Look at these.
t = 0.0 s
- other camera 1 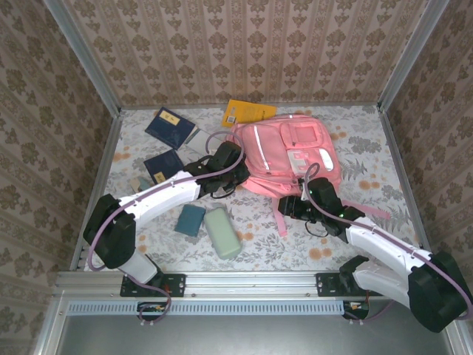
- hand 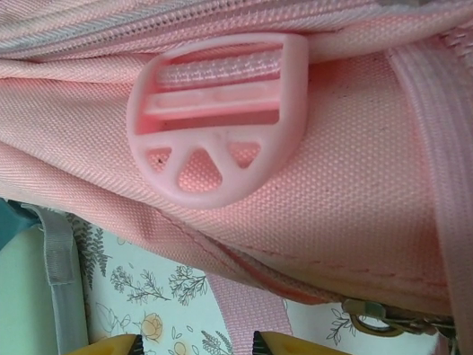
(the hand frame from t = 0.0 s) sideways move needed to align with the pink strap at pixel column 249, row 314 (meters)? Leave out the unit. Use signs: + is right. 0.028
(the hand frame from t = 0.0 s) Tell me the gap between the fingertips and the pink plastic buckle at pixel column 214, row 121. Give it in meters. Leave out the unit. 0.059
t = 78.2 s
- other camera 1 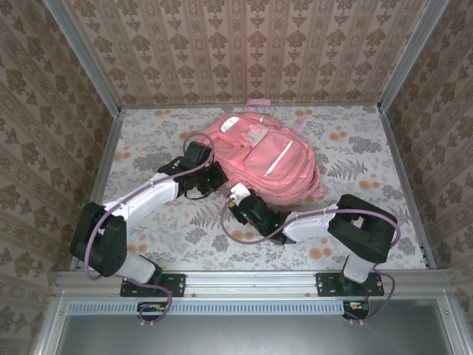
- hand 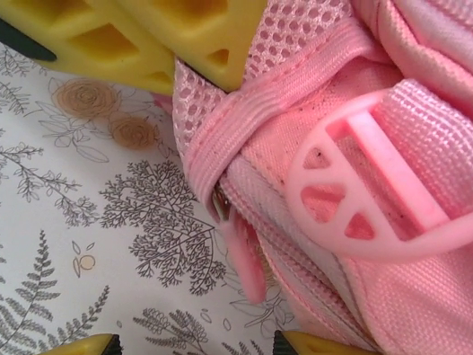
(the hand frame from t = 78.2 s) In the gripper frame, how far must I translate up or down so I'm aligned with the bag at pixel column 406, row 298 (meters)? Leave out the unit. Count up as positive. 0.029
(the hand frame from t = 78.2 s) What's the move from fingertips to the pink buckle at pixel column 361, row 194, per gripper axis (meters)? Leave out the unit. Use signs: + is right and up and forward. 0.030, 0.047, -0.008
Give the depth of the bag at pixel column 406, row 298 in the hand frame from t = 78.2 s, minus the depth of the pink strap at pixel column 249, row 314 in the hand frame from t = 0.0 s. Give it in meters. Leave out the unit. -0.113
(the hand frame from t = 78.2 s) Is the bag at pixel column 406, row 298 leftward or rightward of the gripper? right
